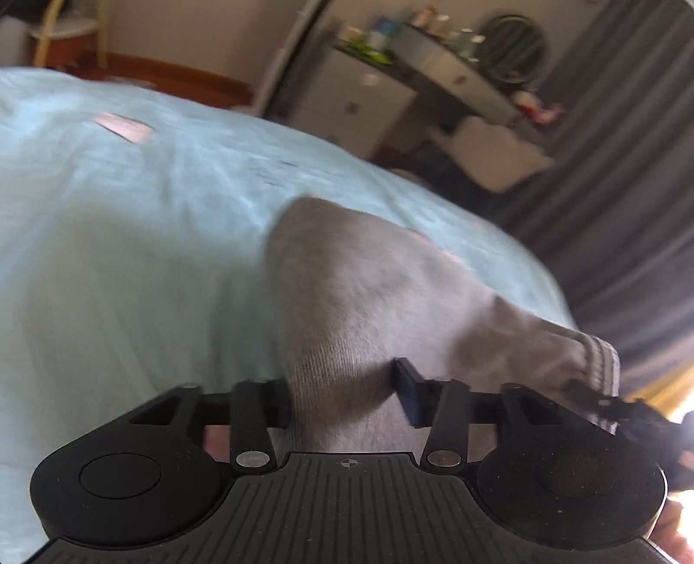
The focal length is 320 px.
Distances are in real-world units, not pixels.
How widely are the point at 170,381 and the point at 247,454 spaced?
0.16m

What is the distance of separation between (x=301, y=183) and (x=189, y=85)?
147.9cm

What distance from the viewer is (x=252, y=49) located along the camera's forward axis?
1232mm

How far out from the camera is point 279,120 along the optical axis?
4.314 feet

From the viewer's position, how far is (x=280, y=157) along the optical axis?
1.265 feet

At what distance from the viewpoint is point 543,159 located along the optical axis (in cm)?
113.7

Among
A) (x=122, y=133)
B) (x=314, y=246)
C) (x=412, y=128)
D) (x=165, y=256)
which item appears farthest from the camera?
(x=412, y=128)

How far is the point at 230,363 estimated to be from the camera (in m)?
0.22

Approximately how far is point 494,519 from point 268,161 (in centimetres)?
40.0

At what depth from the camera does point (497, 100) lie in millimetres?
1212

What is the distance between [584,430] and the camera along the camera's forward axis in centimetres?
6.0

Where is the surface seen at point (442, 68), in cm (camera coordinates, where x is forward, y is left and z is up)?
(108.9, -38.1, 90.3)

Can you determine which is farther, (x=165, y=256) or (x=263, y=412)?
(x=165, y=256)

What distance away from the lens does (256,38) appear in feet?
3.90

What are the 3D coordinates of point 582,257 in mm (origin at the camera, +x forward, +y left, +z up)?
(1153, -1011, 125)

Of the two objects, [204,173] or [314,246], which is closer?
[314,246]

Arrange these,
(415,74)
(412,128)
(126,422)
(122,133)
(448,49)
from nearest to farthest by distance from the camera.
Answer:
1. (126,422)
2. (122,133)
3. (448,49)
4. (415,74)
5. (412,128)

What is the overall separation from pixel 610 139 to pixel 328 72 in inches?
52.43

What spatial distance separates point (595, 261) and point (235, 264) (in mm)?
1413

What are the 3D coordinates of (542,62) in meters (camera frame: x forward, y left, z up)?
(1.282, -1.099, 1.279)

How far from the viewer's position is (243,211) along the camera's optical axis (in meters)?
0.30

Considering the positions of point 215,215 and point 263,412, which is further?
point 215,215

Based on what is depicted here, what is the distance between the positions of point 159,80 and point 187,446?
1818 millimetres
